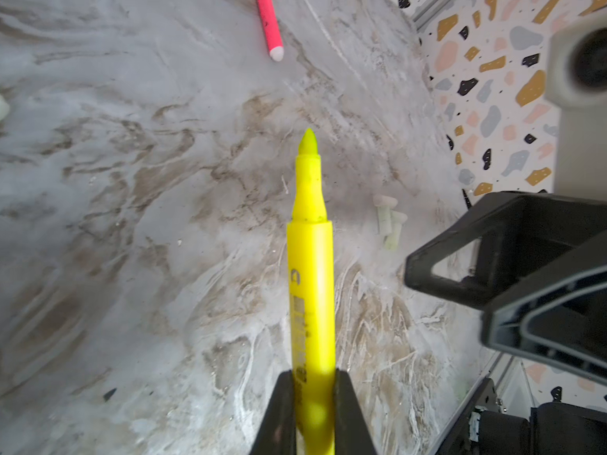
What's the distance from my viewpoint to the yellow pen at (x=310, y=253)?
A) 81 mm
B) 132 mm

A) 81 mm

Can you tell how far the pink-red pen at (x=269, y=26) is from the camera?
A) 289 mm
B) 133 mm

A) 289 mm

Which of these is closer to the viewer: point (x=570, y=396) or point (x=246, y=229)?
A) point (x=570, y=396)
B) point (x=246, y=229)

B) point (x=246, y=229)

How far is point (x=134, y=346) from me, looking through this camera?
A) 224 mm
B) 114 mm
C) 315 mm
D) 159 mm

D) 159 mm

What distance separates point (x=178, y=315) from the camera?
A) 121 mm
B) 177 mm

B) 177 mm

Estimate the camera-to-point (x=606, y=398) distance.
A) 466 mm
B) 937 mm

A) 466 mm

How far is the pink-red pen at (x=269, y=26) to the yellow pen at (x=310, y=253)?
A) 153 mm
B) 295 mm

B) 295 mm

